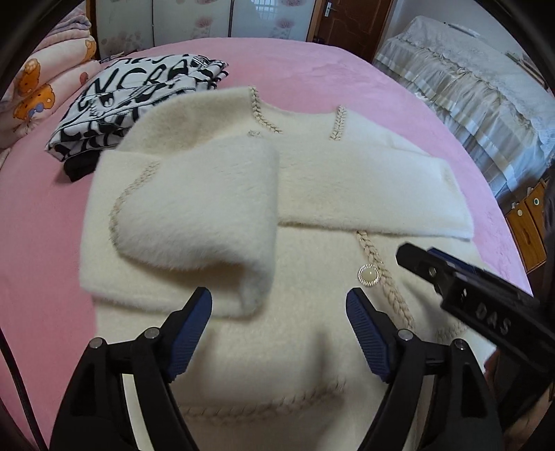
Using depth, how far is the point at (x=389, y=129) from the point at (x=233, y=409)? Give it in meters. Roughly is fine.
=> 0.52 meters
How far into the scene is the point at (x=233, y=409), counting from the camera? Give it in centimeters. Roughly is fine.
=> 12 centimeters
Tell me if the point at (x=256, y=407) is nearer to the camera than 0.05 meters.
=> No
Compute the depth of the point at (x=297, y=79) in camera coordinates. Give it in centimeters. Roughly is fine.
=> 46 centimeters
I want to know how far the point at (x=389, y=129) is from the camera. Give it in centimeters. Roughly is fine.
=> 38 centimeters
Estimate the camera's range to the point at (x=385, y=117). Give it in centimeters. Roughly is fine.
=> 41 centimeters
